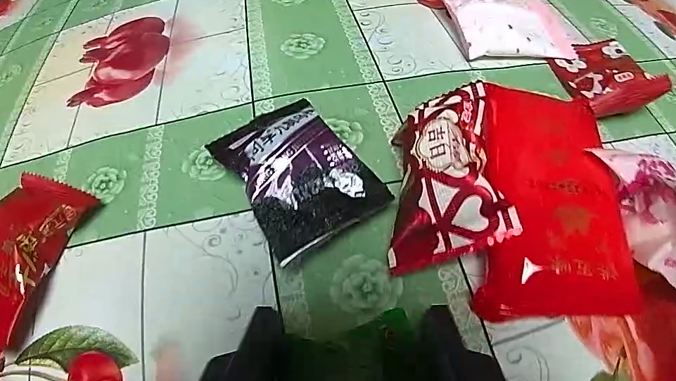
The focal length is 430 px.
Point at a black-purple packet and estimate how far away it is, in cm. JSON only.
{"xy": [300, 178], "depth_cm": 14.4}
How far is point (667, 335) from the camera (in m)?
0.12
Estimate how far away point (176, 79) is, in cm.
20.0
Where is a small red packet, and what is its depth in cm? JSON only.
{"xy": [611, 79], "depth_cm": 17.3}
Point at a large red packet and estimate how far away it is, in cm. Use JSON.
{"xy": [553, 224], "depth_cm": 12.7}
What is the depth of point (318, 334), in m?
0.13
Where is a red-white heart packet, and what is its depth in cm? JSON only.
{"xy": [445, 182], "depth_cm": 13.0}
